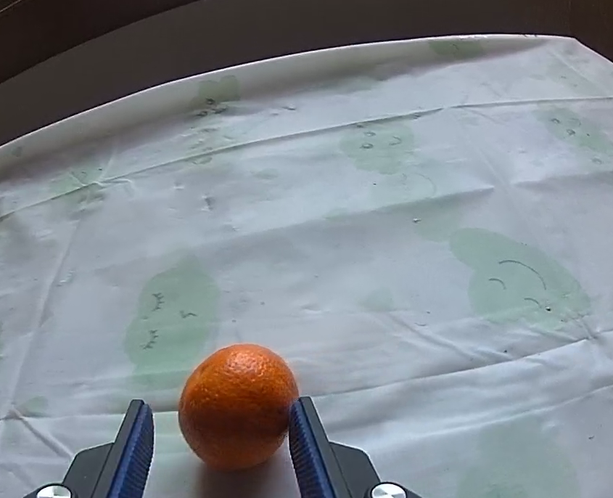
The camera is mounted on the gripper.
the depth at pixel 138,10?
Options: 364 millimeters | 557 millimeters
557 millimeters
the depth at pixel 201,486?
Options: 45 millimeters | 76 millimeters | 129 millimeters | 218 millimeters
129 millimeters
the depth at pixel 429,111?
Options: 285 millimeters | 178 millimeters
285 millimeters
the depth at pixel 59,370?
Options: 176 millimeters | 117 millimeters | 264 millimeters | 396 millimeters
176 millimeters
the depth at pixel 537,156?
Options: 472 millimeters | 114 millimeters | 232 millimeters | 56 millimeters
232 millimeters
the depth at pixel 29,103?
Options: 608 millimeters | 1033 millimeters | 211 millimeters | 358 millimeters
608 millimeters
